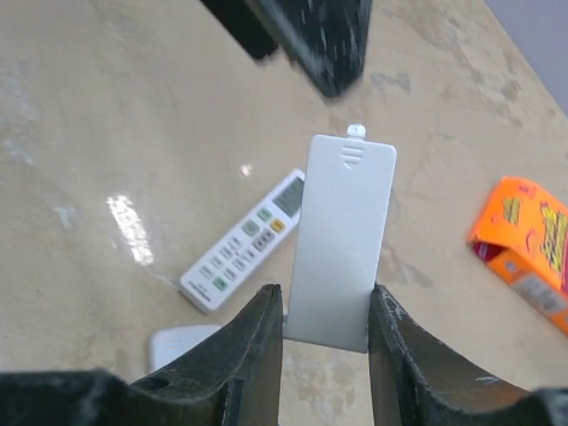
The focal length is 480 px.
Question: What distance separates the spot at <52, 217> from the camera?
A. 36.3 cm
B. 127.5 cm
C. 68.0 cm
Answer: A

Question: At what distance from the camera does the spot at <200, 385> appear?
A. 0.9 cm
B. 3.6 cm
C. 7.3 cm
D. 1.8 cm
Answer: C

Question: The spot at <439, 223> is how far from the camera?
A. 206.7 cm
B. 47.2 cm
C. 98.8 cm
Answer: B

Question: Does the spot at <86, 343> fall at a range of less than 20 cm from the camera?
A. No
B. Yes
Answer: A

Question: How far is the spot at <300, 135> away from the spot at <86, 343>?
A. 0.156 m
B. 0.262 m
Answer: B

